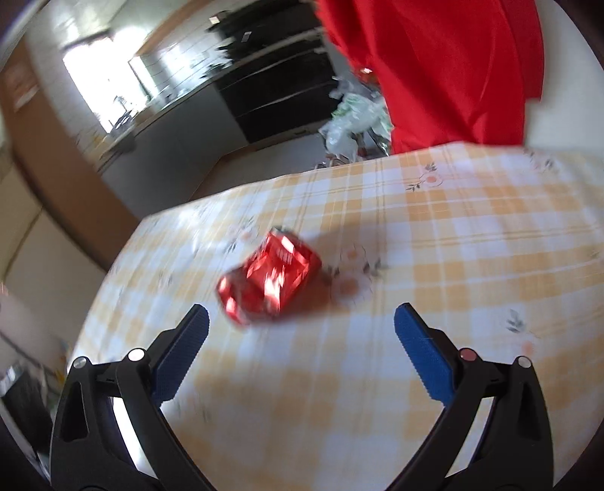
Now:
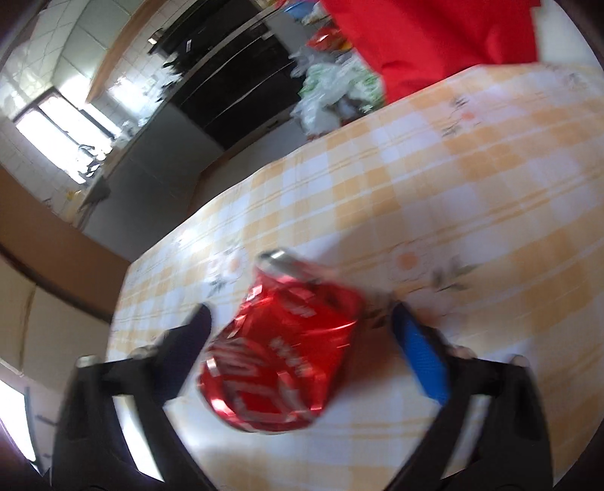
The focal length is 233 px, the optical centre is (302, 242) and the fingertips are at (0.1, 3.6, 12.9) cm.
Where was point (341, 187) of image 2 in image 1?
[331, 205]
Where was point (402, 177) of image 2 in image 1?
[370, 208]
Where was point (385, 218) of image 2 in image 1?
[349, 229]
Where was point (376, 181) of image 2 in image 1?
[353, 207]
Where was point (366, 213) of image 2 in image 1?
[339, 224]
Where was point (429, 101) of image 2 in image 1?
[414, 161]
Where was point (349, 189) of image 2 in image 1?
[336, 208]
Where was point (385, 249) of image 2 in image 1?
[342, 246]
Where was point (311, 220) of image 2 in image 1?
[306, 220]
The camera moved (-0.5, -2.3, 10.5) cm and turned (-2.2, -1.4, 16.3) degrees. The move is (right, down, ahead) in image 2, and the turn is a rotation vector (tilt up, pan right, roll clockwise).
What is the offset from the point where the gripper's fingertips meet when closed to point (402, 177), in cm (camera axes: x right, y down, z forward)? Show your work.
In image 1: (370, 208)
Lens distortion: too large to triangulate
Depth by eye ≈ 16.0 cm
Right of the camera ≈ 7.5 cm
Down from the camera ≈ -4.9 cm
From the fingertips = (right, down, depth) - fingertips = (7.5, -4.9, 16.0) - (0.1, 3.6, 12.9) = (7.4, -8.5, 3.1) cm
Would the fingertips close on that exact spot? no
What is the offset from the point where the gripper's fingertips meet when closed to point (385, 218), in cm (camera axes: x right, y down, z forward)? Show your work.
In image 1: (349, 229)
Lens distortion: small
With the camera's turn undone = (349, 229) rotated by (2.2, 1.4, -16.3) degrees = (348, 206)
Parallax in x = 348 - 385 = -37 px
Pixels from centre = 348 - 302 = 46 px
Depth = (focal length × move right - pixels from centre × move ahead) / parallax = (233 × (-0.5) - 46 × 10.5) / (-37) = (-116.5 - 483) / (-37) = -599.5 / (-37) = 16.2 cm
Right of the camera ≈ 6.0 cm
Down from the camera ≈ -1.7 cm
From the fingertips = (right, down, depth) - fingertips = (6.0, -1.7, 16.2) - (0.1, 3.6, 12.9) = (5.9, -5.3, 3.3) cm
Would the fingertips close on that exact spot? no
